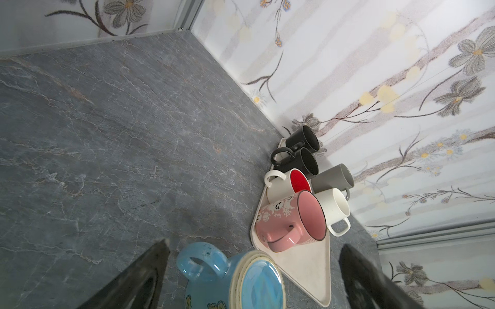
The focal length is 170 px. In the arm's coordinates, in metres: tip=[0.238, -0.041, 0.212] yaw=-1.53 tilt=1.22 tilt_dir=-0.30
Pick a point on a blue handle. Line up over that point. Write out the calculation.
Blue handle: at (201, 250)
Where the gripper would land: (141, 273)
Offset right in the image ≈ 0.033 m
Offset up in the image ≈ 0.018 m
Image right, in the arm's axes = (cos(yaw), sin(yaw)) = (cos(-1.53), sin(-1.53)) = (0.041, -0.999)
Image up, in the arm's axes = (-sin(yaw), cos(yaw)) = (0.999, 0.041)
Move = offset right * image right + offset up * image up = 0.033 * (0.041, -0.999) + 0.018 * (0.999, 0.041) = (0.019, -0.032) m
Target = tip + move = (0.238, -0.041) + (0.019, -0.032) = (0.257, -0.073) m
Distance to move = sqrt(0.019^2 + (-0.032)^2) = 0.037 m
Already lined up (within 0.02 m)? 0.037 >= 0.02, so no
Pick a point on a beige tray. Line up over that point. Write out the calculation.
Beige tray: at (303, 262)
Where the gripper would land: (141, 273)
Offset right in the image ≈ 0.343 m
Offset up in the image ≈ 0.028 m
Image right, in the arm's axes = (cos(yaw), sin(yaw)) = (cos(-1.53), sin(-1.53)) = (0.041, -0.999)
Image up, in the arm's axes = (-sin(yaw), cos(yaw)) = (0.999, 0.041)
Move = offset right * image right + offset up * image up = 0.343 * (0.041, -0.999) + 0.028 * (0.999, 0.041) = (0.042, -0.342) m
Target = tip + move = (0.238, -0.041) + (0.042, -0.342) = (0.280, -0.383) m
Distance to move = sqrt(0.042^2 + (-0.342)^2) = 0.345 m
Already lined up (within 0.02 m)? 0.345 >= 0.02, so no
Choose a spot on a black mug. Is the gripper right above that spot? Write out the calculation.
Black mug: at (301, 160)
Where the gripper would land: (141, 273)
Offset right in the image ≈ 0.264 m
Offset up in the image ≈ 0.224 m
Image right, in the arm's axes = (cos(yaw), sin(yaw)) = (cos(-1.53), sin(-1.53)) = (0.041, -0.999)
Image up, in the arm's axes = (-sin(yaw), cos(yaw)) = (0.999, 0.041)
Move = offset right * image right + offset up * image up = 0.264 * (0.041, -0.999) + 0.224 * (0.999, 0.041) = (0.235, -0.255) m
Target = tip + move = (0.238, -0.041) + (0.235, -0.255) = (0.473, -0.296) m
Distance to move = sqrt(0.235^2 + (-0.255)^2) = 0.347 m
Lined up (within 0.02 m)? 0.347 >= 0.02, so no
